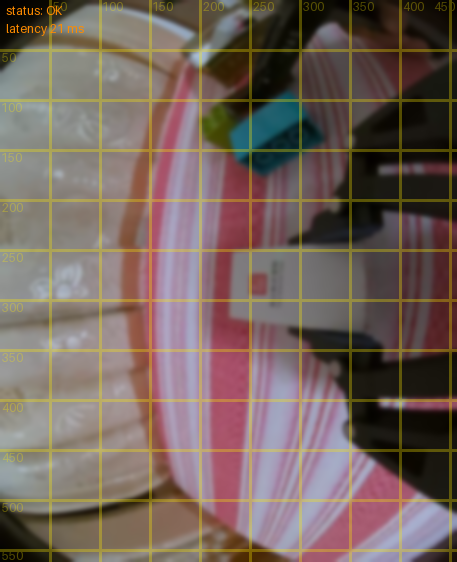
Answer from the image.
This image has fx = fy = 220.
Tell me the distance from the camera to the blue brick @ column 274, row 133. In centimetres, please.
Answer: Around 11.4 cm.
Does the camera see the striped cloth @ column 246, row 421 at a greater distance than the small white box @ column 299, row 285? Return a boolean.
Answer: True
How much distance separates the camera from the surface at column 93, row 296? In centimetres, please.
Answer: Around 23.8 cm.
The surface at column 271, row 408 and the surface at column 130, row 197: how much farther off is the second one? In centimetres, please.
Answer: Around 13.0 cm.
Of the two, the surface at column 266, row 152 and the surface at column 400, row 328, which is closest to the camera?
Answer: The surface at column 400, row 328.
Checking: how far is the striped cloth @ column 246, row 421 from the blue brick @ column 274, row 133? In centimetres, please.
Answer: Around 23.3 cm.
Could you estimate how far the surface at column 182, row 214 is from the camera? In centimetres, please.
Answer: Around 23.9 cm.
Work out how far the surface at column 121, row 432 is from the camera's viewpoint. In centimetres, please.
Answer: Around 25.2 cm.
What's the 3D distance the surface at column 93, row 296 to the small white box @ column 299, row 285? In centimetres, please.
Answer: Around 26.3 cm.
